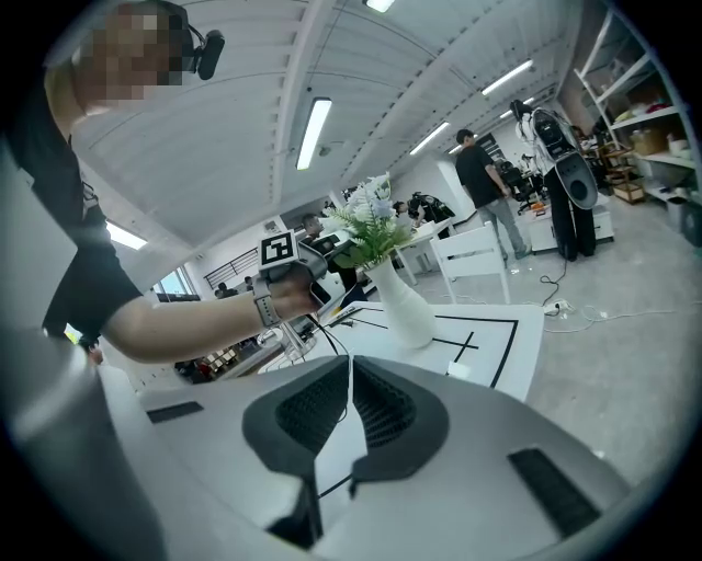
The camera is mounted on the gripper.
> Please tell me the depth of pixel (x=303, y=146) as seen from the camera.
1) 0.89 m 2) 1.73 m 3) 0.46 m 4) 3.37 m
2)
> Next, the distance between pixel (x=221, y=204) and the white vase near (x=403, y=308).
1) 5.80 m 2) 3.23 m
2)
> If I drew a straight line from pixel (x=303, y=146) to pixel (x=236, y=350), how long would it be?
1) 4.05 m 2) 2.19 m 3) 1.18 m
1)
> Which would the camera see as farther away: the white vase near (x=403, y=308) or pixel (x=222, y=174)?
1) the white vase near (x=403, y=308) 2) pixel (x=222, y=174)
2)
> How far is pixel (x=241, y=355) located from pixel (x=330, y=133)?
1) 4.48 m 2) 1.48 m 3) 0.85 m 4) 2.57 m
1)
> What's the distance between pixel (x=306, y=260) and pixel (x=222, y=174)?
1) 2.62 m 2) 5.30 m 3) 10.72 m 4) 1.30 m
1)
> Does the gap between the lens and pixel (x=221, y=204) exceed 1 m?
1) Yes 2) No
1)
> Tell me how far into the scene pixel (x=306, y=260) sits, measured from the camera.
1) 0.14 m 2) 0.24 m
2)
